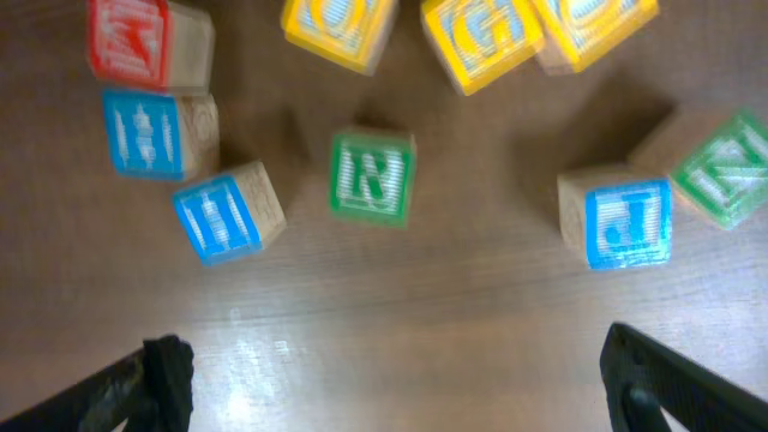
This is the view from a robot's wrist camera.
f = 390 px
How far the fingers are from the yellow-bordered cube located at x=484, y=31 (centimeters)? Around 10.6 cm, I'd say.
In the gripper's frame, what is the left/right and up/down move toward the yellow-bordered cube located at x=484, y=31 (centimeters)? In the gripper frame, pointing the fingers straight at the yellow-bordered cube located at x=484, y=31 calls for a shift of 3.4 cm right and 7.1 cm up.
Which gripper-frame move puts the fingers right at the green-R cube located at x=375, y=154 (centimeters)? To get to the green-R cube located at x=375, y=154: 0.3 cm left, 2.9 cm up and 7.0 cm forward.
